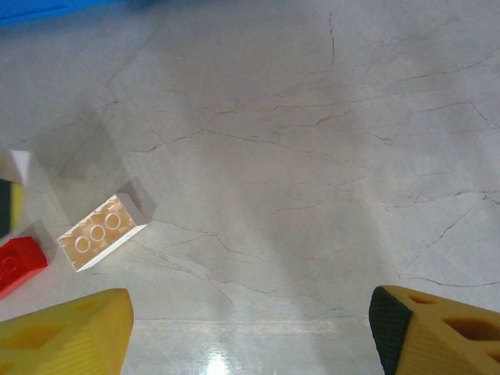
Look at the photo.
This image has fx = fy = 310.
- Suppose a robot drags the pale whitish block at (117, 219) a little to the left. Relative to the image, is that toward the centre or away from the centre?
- Away from the centre.
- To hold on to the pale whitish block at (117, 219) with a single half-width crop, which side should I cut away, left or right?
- Right.
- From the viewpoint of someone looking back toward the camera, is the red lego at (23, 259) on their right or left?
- Right.
